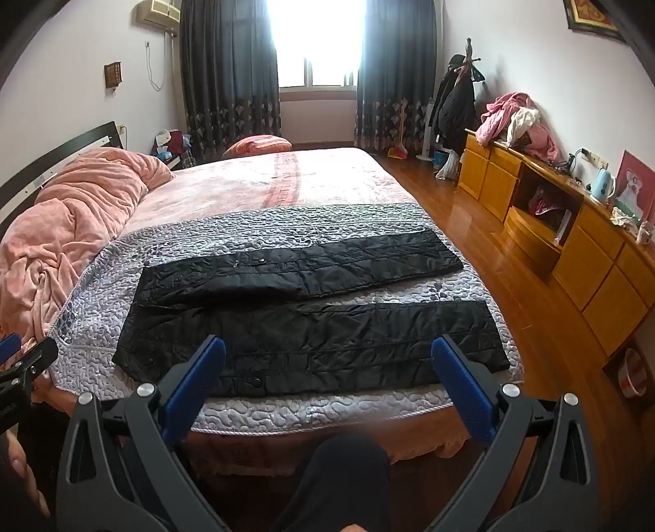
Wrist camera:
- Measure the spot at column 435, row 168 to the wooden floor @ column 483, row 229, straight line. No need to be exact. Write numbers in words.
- One hundred forty-eight centimetres.
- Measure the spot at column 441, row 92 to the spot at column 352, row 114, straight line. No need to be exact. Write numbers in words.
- One hundred thirty centimetres.
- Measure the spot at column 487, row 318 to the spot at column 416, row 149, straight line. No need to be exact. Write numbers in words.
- Three hundred forty centimetres.
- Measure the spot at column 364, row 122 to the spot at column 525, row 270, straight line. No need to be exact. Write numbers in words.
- Two hundred sixty-seven centimetres.
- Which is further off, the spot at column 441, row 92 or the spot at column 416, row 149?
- The spot at column 416, row 149.
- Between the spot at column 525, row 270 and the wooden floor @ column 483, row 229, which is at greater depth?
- The wooden floor @ column 483, row 229.
